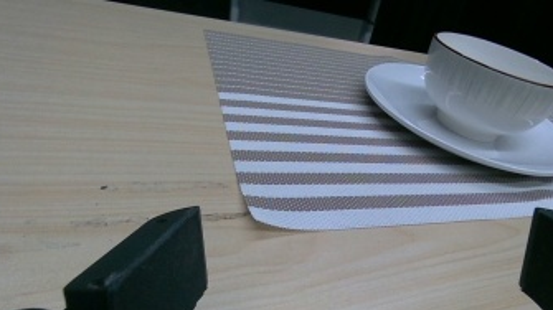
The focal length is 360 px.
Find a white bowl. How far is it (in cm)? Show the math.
Location: (496, 91)
Endpoints: (426, 70), (549, 114)
Apparent size = √((549 - 426)² + (114 - 70)²) = 131 px
Physical size ≈ 9.8 cm
Distance from the camera = focal length × physical size / apparent size = 360 × 9.8 / 131 = 26.9 cm
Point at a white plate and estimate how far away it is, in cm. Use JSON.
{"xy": [537, 152], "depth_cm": 31.0}
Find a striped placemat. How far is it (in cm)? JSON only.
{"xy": [337, 170], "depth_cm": 22.8}
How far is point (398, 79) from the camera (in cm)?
36.8
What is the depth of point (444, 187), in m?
0.245
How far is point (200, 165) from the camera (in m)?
0.198
